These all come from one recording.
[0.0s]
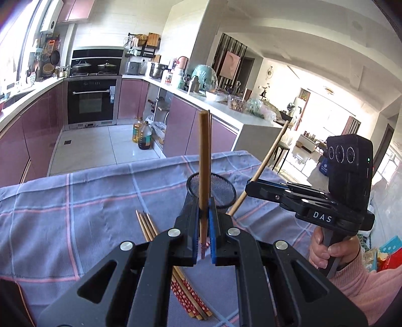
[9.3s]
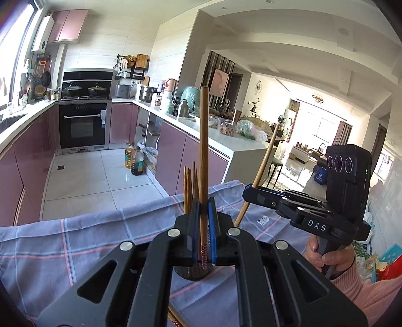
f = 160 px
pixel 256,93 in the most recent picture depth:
445 centimeters
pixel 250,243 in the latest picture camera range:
7 centimeters
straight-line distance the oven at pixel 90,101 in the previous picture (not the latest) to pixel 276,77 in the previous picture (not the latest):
521 centimeters
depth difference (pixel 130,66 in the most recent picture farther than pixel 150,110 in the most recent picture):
55 centimeters
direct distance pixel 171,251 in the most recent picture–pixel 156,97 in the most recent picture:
194 centimeters
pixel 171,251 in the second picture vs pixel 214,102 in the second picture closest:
pixel 171,251 in the second picture
